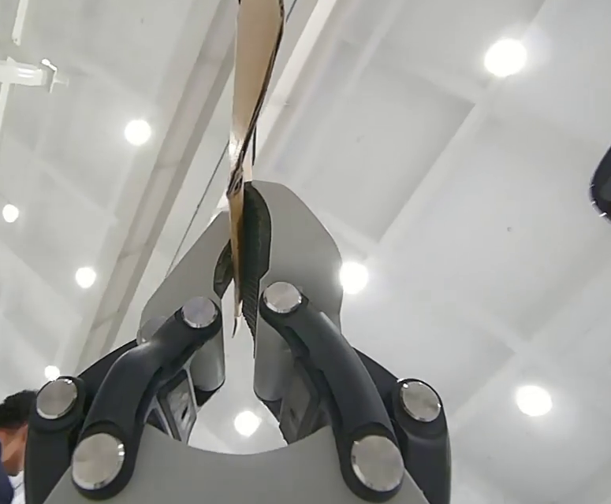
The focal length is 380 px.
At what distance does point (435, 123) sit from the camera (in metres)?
3.243

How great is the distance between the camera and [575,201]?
122.88 inches

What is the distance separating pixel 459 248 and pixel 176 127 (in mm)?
2847

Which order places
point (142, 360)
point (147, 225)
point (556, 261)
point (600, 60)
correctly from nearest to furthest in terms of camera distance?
1. point (142, 360)
2. point (600, 60)
3. point (556, 261)
4. point (147, 225)

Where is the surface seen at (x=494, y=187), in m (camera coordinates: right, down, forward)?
(1.559, -0.528, 3.282)

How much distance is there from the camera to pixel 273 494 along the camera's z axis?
0.059 metres

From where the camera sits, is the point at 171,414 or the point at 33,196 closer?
the point at 171,414

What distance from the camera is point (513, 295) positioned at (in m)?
3.577

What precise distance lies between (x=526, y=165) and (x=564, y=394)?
2.146 metres

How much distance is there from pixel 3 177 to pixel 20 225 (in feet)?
2.014

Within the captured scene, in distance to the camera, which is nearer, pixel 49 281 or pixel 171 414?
pixel 171 414

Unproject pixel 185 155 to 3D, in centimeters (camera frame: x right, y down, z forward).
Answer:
(-120.6, -91.3, 349.4)

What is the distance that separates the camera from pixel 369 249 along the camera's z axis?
3.839 meters

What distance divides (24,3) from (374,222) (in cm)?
410.3

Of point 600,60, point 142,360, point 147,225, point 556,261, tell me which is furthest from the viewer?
point 147,225

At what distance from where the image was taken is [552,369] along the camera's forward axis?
146.05 inches

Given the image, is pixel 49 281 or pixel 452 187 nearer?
pixel 452 187

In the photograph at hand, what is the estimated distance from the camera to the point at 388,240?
3.751 metres

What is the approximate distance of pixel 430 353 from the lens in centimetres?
406.8

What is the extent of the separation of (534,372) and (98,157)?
15.715 feet

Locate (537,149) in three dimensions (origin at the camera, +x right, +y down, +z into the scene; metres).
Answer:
(1.819, -0.803, 3.070)

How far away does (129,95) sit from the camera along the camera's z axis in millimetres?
3367
